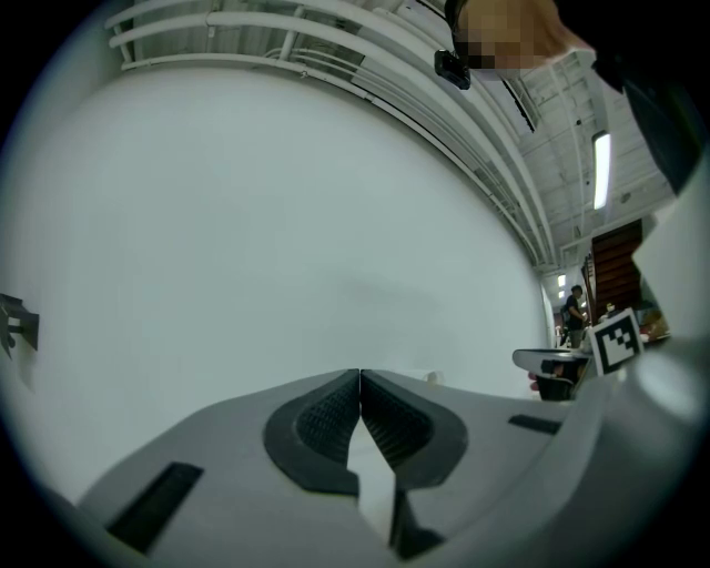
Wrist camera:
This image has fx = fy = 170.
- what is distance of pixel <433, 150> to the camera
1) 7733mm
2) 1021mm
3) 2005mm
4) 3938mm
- 2
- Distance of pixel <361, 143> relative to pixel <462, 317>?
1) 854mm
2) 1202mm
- 1
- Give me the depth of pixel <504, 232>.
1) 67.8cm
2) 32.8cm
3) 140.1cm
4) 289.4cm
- 3
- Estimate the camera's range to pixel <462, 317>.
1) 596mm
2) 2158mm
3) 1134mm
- 1
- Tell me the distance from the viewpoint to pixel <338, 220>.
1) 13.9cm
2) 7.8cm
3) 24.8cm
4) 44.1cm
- 4
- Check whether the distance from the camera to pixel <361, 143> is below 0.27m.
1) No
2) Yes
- 1
